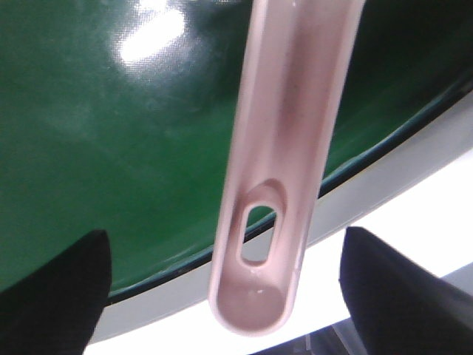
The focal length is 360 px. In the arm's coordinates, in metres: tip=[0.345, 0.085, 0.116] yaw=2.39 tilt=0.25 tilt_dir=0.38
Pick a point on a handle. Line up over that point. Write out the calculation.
Handle: at (299, 44)
Where the gripper would land: (227, 247)
Offset right in the image ≈ 0.017 m
Offset up in the image ≈ 0.062 m
Image right, in the arm's axes = (cos(yaw), sin(yaw)) = (cos(2.39), sin(2.39)) = (-0.731, 0.683)
Image up, in the arm's axes = (-sin(yaw), cos(yaw)) = (-0.683, -0.731)
Move = offset right × image right + offset up × image up = 0.017 × (-0.731, 0.683) + 0.062 × (-0.683, -0.731) = (-0.055, -0.034) m
Target = tip + move = (0.345, 0.085) + (-0.055, -0.034) = (0.290, 0.051) m
Length of the move = √((-0.055)² + (-0.034)²) = 0.065 m
Lined up before moving (within 0.02 m)? 0.065 ≥ 0.02, so no
